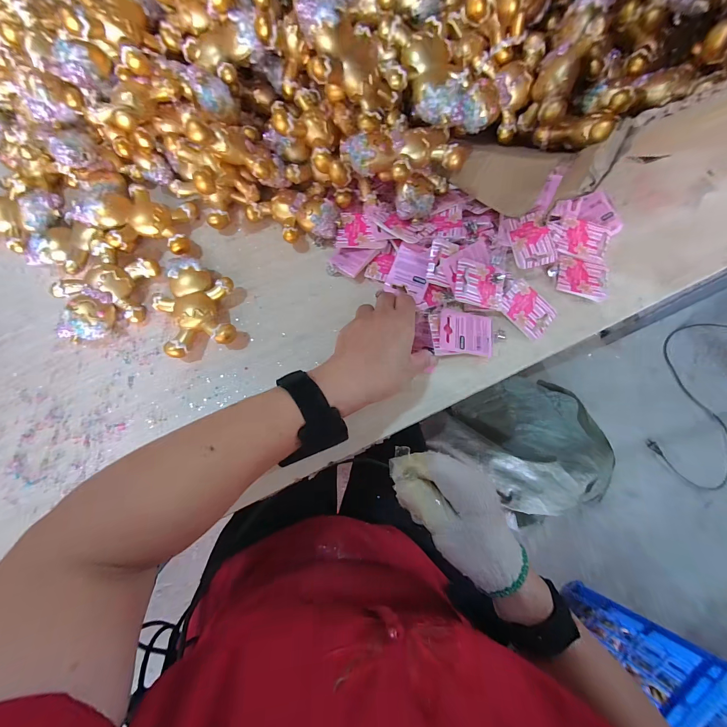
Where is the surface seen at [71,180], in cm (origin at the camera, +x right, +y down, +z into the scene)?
(-36.0, -22.6, 39.9)

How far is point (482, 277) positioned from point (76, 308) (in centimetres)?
43.3

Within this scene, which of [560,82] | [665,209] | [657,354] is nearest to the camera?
[560,82]

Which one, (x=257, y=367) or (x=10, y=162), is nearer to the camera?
(x=257, y=367)

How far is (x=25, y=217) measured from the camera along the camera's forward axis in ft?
1.23

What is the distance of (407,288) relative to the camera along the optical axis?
1.199 ft

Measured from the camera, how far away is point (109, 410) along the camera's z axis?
34.5cm

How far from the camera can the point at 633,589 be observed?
1.07 metres

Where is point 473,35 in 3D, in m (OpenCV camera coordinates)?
(0.123, -0.367, 0.362)

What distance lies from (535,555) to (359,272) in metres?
1.18

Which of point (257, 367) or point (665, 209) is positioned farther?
point (665, 209)

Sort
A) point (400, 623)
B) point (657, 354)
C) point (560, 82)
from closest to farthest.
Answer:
point (400, 623)
point (560, 82)
point (657, 354)

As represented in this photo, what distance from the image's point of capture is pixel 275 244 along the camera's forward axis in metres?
0.40

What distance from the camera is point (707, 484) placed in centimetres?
127.6

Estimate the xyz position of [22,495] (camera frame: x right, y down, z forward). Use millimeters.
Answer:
(-336, 130, 320)

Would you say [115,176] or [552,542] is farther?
[552,542]

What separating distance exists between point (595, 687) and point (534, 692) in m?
0.10

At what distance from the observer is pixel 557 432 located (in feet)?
2.73

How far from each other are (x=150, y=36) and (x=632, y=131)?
504mm

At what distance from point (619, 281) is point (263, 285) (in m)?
0.43

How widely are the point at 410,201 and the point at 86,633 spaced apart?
0.41m

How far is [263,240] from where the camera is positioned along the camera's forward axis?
40.4 centimetres

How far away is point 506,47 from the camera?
34.7 cm
